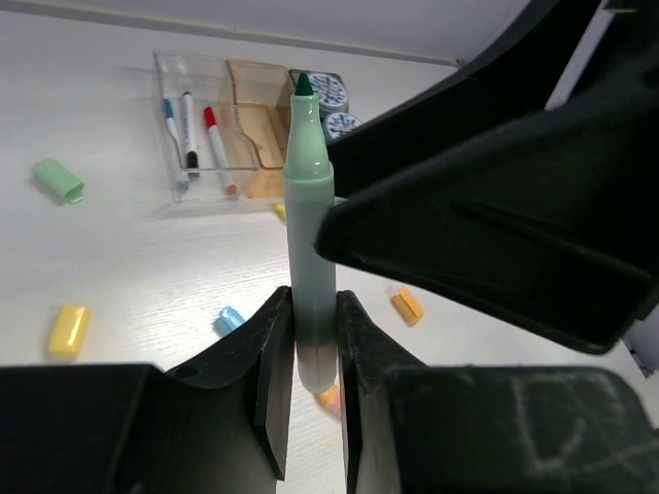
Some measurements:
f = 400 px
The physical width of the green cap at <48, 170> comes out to 0.023 metres.
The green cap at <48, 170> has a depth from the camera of 0.370 metres.
